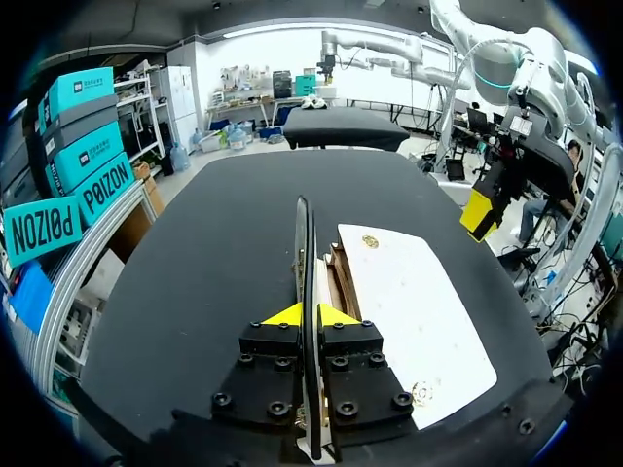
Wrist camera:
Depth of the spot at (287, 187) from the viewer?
approximately 473 mm
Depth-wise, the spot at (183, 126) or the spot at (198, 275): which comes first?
the spot at (198, 275)
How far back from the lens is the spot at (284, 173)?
approximately 534 mm
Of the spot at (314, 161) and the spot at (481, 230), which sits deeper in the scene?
the spot at (314, 161)
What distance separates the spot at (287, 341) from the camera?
approximately 76 mm
